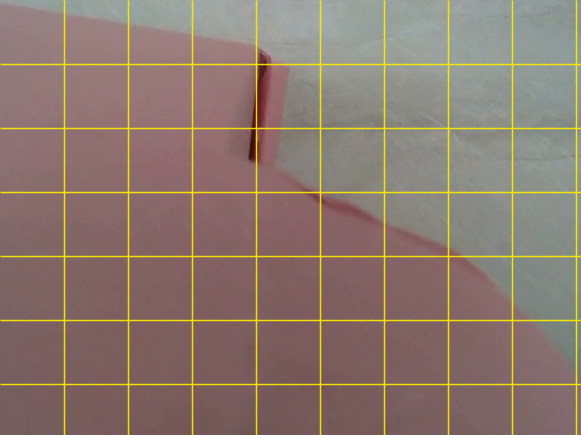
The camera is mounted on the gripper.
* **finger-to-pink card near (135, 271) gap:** 6.3cm
